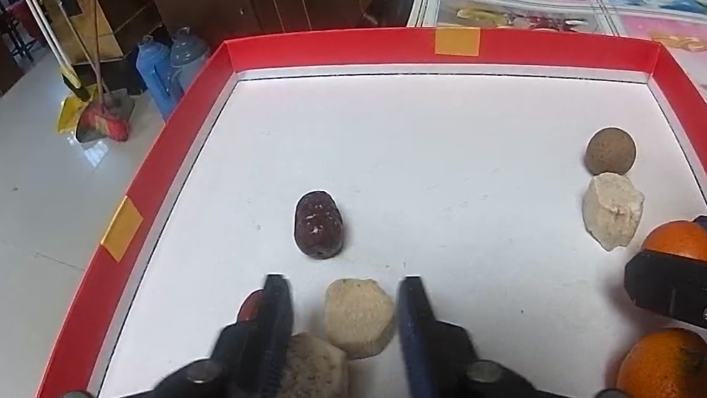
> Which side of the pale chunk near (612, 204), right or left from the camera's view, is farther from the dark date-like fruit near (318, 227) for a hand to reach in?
Right
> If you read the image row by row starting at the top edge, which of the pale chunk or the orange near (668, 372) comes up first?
The pale chunk
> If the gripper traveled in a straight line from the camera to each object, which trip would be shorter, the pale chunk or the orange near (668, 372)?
The orange
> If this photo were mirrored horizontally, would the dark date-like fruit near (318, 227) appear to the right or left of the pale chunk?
Right
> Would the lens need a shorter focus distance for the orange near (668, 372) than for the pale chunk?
Yes
